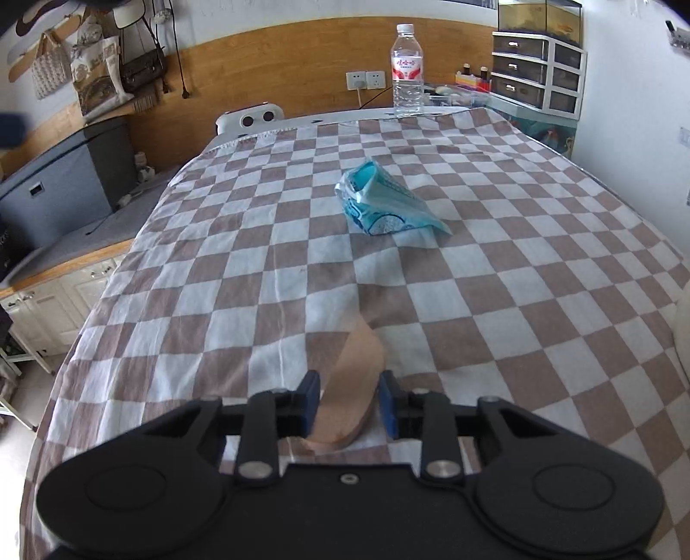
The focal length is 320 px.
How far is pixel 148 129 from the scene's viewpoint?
1.069m

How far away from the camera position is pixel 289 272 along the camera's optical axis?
25.5cm

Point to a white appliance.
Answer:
(250, 121)

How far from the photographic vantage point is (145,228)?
34.9cm

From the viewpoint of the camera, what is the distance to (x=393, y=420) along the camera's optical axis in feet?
0.304

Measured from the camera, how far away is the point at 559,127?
2.781 feet

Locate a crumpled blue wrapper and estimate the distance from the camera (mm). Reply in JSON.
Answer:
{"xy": [384, 205], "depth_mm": 247}

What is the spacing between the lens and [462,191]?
34.5cm

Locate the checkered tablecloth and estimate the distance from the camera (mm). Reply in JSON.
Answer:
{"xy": [518, 276], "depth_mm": 233}

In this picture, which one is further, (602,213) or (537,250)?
(602,213)

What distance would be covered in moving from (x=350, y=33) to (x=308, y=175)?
43.44 inches

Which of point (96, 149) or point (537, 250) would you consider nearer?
point (537, 250)

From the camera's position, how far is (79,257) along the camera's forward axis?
0.813 metres

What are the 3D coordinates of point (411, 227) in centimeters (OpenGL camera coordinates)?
(5.1, 6.2, -27.1)

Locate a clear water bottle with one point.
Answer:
(406, 71)

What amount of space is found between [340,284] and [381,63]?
1.319m

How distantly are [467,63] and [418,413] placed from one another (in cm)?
159.3

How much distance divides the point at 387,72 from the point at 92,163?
4.076 feet

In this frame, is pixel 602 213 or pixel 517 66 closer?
pixel 602 213

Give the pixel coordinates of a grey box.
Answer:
[56, 194]

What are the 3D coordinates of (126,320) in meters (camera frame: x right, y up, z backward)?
(-0.196, -0.018, -0.229)

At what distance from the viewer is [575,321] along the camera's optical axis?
0.636 ft
